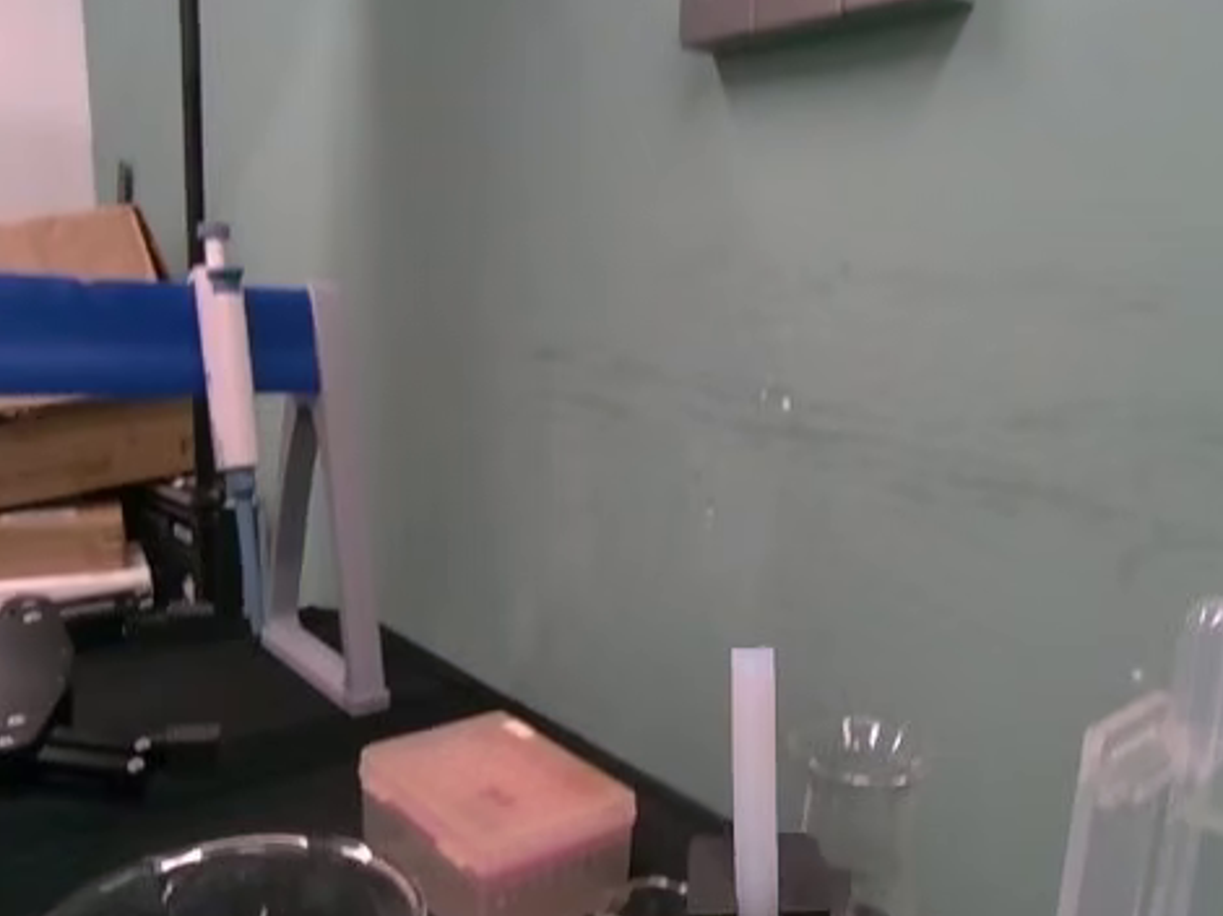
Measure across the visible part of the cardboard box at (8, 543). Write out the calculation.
Actual size ≈ 9.9 cm
Edge pixels: (6, 514), (11, 576)
Size in the image = √((11 - 6)² + (576 - 514)²) = 62 px
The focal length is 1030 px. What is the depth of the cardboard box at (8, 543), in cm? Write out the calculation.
Distance = focal length · actual size / size in the image = 1030 · 9.9 / 62 = 164.5 cm
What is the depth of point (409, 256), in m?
1.31
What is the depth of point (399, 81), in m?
1.28
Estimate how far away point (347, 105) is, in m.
1.39
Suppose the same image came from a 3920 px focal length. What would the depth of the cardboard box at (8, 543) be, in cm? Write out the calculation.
Distance = focal length · actual size / size in the image = 3920 · 9.9 / 62 = 625.9 cm
